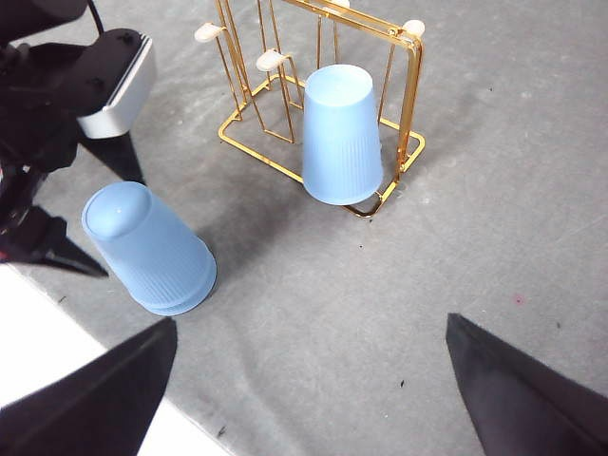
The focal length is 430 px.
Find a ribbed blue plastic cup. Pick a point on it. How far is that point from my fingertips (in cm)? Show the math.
Where the fingertips would meet: pixel (315, 329), depth ≈ 12.3 cm
Ribbed blue plastic cup: pixel (165, 266), depth ≈ 36.4 cm
Forward = object depth - fingertip depth = 36.4 - 12.3 = 24.1 cm
Right of the fingertips ≈ -12.5 cm
Down from the fingertips ≈ 0.4 cm
Straight-line distance = √(forward² + right² + down²) = √(24.1² + (-12.5)² + 0.4²) = 27.2 cm
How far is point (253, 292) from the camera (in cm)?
42.6
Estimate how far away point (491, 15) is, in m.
0.598
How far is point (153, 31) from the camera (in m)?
0.659
